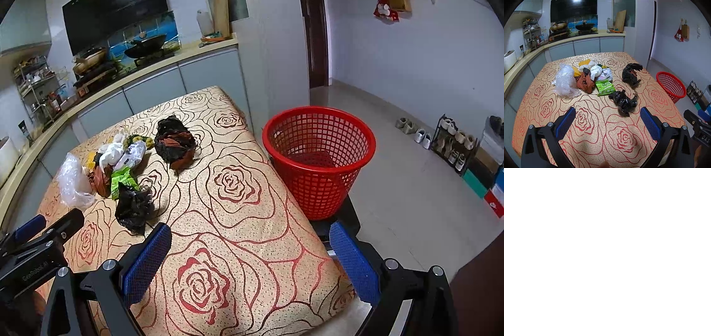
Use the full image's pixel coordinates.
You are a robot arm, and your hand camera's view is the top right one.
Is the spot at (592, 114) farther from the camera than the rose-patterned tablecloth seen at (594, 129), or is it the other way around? spot at (592, 114)
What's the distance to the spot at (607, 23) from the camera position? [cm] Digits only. 123.3
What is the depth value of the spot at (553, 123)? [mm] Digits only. 64
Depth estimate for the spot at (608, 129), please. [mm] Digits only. 176
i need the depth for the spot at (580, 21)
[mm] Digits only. 1064
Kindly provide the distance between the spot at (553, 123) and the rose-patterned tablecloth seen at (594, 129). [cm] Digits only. 13.1
